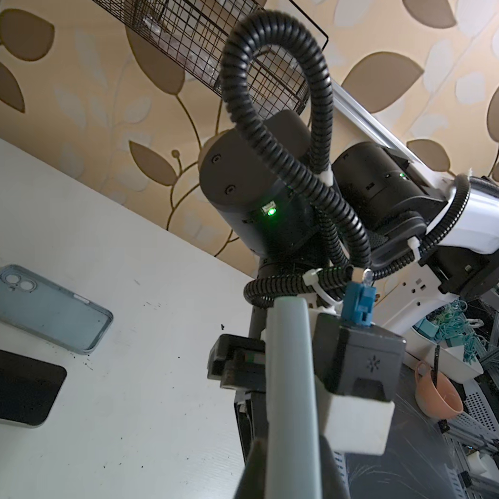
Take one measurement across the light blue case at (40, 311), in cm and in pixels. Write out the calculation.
Physical span ≈ 7.6 cm
Endpoints: (31, 332), (53, 282)
Apparent span = √((53 − 31)² + (332 − 282)²) = 55 px
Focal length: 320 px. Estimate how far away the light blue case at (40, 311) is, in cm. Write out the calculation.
Depth = focal length × physical span / apparent span = 320 × 7.6 / 55 = 44.2 cm
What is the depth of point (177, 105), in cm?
61.9
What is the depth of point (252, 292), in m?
0.23
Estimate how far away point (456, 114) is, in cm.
62.8
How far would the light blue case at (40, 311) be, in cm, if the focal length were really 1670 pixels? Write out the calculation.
Depth = focal length × physical span / apparent span = 1670 × 7.6 / 55 = 230.8 cm
